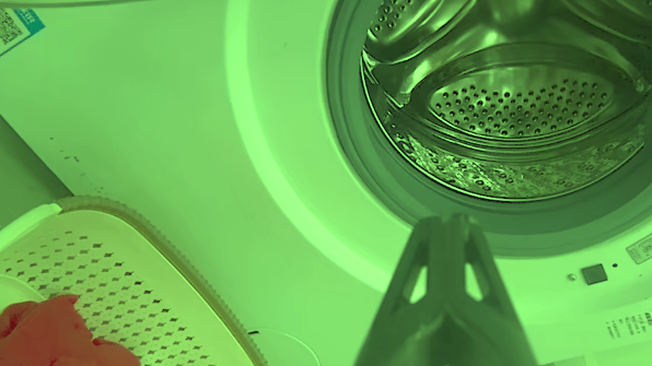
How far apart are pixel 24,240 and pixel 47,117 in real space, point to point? Around 13.5 centimetres, point to point.
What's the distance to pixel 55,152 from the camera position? Depth: 60.6 centimetres.
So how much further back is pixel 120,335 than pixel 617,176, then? Estimated 12.7 centimetres.
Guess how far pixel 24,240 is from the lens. The depth is 50.7 centimetres.
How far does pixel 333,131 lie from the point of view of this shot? 51.0 centimetres, roughly.
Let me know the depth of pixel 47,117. I'd estimate 58.3 centimetres.
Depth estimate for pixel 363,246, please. Somewhere near 56.7 centimetres.
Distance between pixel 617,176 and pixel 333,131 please About 27.4 centimetres.
